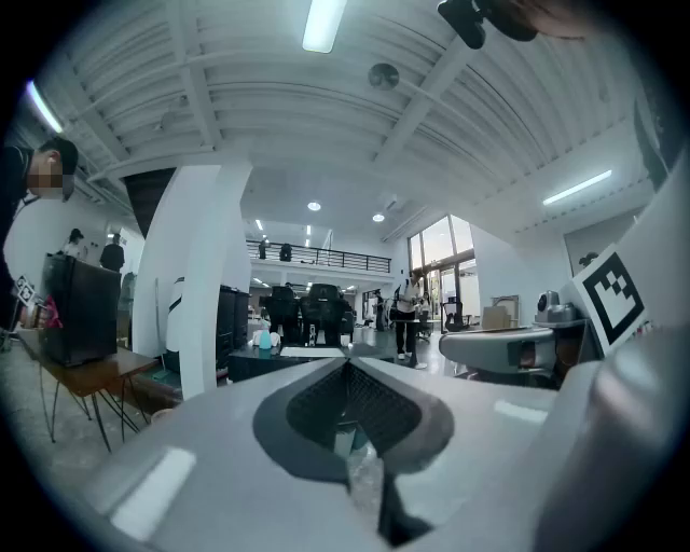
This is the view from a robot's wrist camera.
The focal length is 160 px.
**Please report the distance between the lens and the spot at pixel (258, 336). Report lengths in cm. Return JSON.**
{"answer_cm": 100.4}

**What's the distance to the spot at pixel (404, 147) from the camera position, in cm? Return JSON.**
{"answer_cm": 144.8}

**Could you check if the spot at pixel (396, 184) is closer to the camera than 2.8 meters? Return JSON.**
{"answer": true}

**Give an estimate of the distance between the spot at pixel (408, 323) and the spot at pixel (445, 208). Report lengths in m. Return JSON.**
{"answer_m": 2.085}

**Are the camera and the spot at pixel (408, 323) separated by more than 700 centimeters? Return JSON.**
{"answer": false}

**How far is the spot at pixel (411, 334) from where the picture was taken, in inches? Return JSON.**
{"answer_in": 113.3}

